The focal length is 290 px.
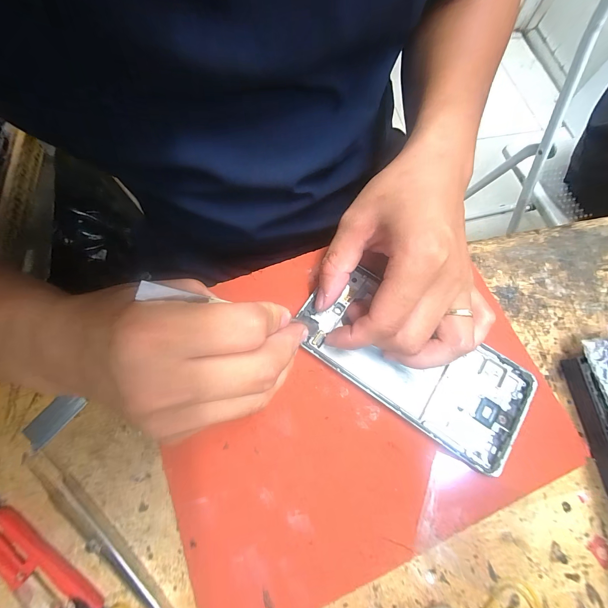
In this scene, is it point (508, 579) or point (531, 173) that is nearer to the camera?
point (508, 579)

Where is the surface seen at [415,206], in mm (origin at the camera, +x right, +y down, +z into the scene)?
(66, -58, 170)

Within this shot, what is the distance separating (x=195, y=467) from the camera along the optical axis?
0.590 ft

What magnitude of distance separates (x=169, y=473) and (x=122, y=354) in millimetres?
108

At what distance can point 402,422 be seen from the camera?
0.626ft

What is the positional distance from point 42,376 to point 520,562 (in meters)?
0.292

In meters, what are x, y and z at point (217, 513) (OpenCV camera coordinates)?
(-0.051, 0.124, 0.173)

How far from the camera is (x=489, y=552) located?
17.4cm

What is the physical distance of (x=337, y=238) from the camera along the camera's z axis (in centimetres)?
19.4

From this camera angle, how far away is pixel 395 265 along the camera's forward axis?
0.161 metres

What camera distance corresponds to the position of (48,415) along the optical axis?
0.191 metres

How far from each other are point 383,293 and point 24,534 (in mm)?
249

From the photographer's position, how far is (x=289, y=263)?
0.223 meters

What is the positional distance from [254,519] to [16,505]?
14.2 cm

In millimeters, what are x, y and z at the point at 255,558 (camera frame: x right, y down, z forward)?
(-28, 145, 166)

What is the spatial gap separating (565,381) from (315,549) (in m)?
0.203

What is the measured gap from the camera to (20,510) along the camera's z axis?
0.173 m

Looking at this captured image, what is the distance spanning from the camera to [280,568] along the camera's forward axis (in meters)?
0.164

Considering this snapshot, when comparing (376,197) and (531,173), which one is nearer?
(376,197)

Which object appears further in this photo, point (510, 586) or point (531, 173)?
point (531, 173)

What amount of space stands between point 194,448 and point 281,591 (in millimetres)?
91
